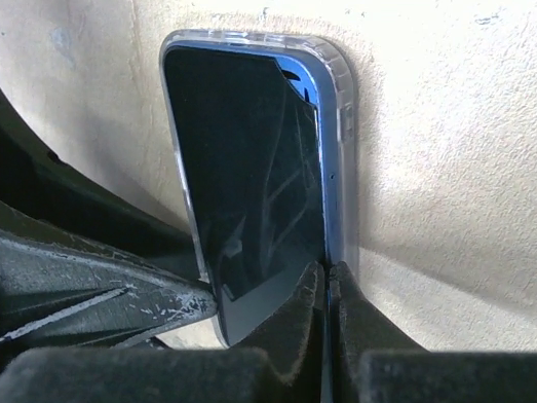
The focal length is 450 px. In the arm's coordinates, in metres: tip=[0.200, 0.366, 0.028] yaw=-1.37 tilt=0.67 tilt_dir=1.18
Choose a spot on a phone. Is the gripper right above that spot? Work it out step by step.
Phone: at (258, 86)
Spot straight below the gripper: (353, 247)
Error right in the picture: about -0.027 m
Error up in the picture: about 0.057 m
Picture right, in the arm's axes = (cos(yaw), sin(yaw)) = (cos(-1.37), sin(-1.37)) = (0.199, -0.980)
Picture up, in the arm's axes = (-sin(yaw), cos(yaw)) = (0.980, 0.199)
Move = error right * picture right + error up * picture up = -0.027 * (0.199, -0.980) + 0.057 * (0.980, 0.199) = (0.050, 0.038) m
Goal = tip + move = (0.200, 0.366) + (0.050, 0.038) = (0.250, 0.404) m
Distance to move = sqrt(0.050^2 + 0.038^2) = 0.063 m
Lined up (within 0.02 m)? 0.063 >= 0.02, so no
